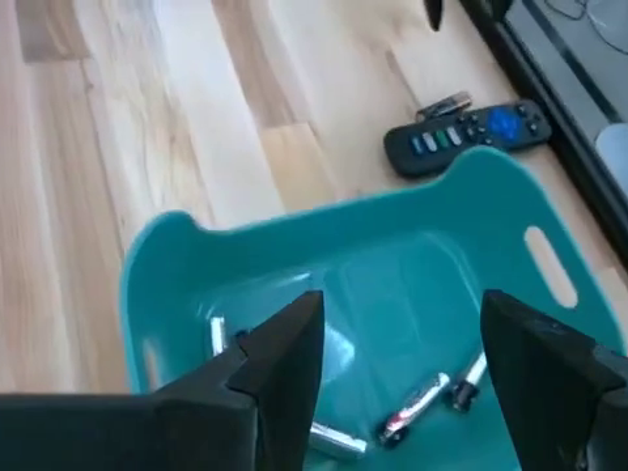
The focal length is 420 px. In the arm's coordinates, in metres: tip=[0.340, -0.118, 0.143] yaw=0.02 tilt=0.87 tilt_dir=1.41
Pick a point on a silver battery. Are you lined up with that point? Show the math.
Silver battery: pixel (335, 444)
Going straight down, the gripper lands at: (326, 390)
Gap right in the picture ≈ 0.003 m
Gap up in the picture ≈ -0.027 m
Picture right, in the arm's axes = (cos(yaw), sin(yaw)) = (cos(0.02), sin(0.02)) = (1.000, 0.020)
Picture up, in the arm's axes = (-sin(yaw), cos(yaw)) = (-0.020, 1.000)
Move = gap right * picture right + gap up * picture up = 0.003 * (1.000, 0.020) + (-0.027) * (-0.020, 1.000) = (0.004, -0.027) m
Target = tip + move = (0.340, -0.118) + (0.004, -0.027) = (0.344, -0.145) m
Length of the move = sqrt(0.004^2 + (-0.027)^2) = 0.027 m
Lined up (within 0.02 m)? 0.027 >= 0.02, so no
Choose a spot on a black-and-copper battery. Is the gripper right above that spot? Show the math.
Black-and-copper battery: pixel (457, 102)
Going straight down, the gripper lands at: (326, 390)
Gap right in the picture ≈ 0.092 m
Gap up in the picture ≈ 0.217 m
Picture right, in the arm's axes = (cos(yaw), sin(yaw)) = (cos(0.02), sin(0.02)) = (1.000, 0.020)
Picture up, in the arm's axes = (-sin(yaw), cos(yaw)) = (-0.020, 1.000)
Move = gap right * picture right + gap up * picture up = 0.092 * (1.000, 0.020) + 0.217 * (-0.020, 1.000) = (0.088, 0.219) m
Target = tip + move = (0.340, -0.118) + (0.088, 0.219) = (0.428, 0.101) m
Length of the move = sqrt(0.088^2 + 0.219^2) = 0.236 m
Lined up (within 0.02 m)? 0.236 >= 0.02, so no
